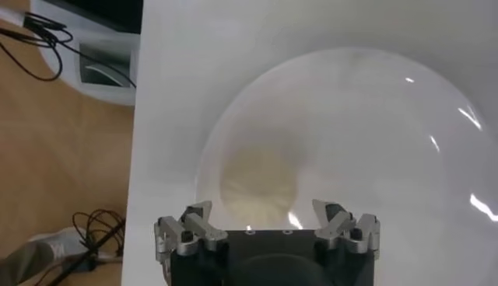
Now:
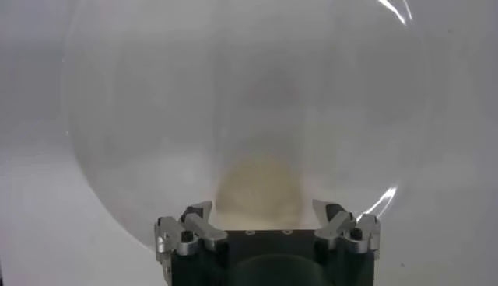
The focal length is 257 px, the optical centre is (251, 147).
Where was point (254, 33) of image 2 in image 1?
[348, 143]
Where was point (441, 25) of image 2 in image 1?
out of view
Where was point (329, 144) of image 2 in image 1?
[398, 243]
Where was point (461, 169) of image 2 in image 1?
out of view
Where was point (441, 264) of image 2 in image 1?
out of view
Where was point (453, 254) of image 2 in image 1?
out of view
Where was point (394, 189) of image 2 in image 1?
out of view
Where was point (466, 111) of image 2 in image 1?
out of view
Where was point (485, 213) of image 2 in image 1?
out of view
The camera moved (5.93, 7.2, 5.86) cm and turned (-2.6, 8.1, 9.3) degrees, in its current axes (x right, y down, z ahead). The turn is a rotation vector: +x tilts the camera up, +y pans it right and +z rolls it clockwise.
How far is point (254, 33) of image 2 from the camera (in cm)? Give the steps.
Same point in image 1: (348, 143)
Lens distortion: small
Corrected for the turn = (348, 143) rotated by (2.6, -8.1, -9.3) degrees = (306, 120)
Shift in y = 120 - 33 = 87 px
Pixels from centre = 120 - 147 = -27 px
Depth = (focal length * move down - pixels from centre * move ahead) / shift = (257 * 7.2 - (-27) * 5.86) / 87 = (1850.4 - (-158.22)) / 87 = 2008.62 / 87 = 23.1 cm
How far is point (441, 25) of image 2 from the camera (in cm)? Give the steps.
Same point in image 1: out of view, so can't triangulate
Depth by eye ≈ 25.0 cm
